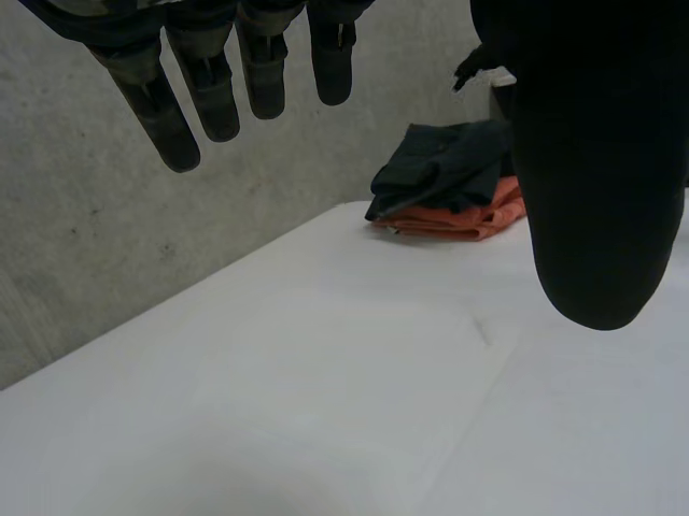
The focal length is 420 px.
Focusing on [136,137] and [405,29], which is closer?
[136,137]

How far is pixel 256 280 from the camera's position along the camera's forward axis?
66.5 centimetres

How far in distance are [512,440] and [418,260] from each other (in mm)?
320

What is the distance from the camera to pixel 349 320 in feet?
1.555

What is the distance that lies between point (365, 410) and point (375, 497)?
8.0 centimetres

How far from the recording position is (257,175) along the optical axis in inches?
31.94

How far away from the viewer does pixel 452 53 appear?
1.366 m

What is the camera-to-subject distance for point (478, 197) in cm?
54.7

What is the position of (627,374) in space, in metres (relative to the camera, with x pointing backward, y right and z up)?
(-0.307, 0.206, -0.083)

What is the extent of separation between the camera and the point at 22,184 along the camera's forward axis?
53.1 centimetres

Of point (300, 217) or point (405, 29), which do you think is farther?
point (405, 29)

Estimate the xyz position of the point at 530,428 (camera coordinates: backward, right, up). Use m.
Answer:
(-0.283, 0.125, -0.113)

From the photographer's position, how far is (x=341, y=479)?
28.1cm

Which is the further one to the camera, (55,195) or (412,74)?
(412,74)

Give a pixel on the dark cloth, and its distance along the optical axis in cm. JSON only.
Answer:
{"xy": [446, 161], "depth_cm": 55.5}

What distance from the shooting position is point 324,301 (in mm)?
531

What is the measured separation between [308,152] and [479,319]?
61.2 cm

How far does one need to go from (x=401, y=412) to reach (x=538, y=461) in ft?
0.335
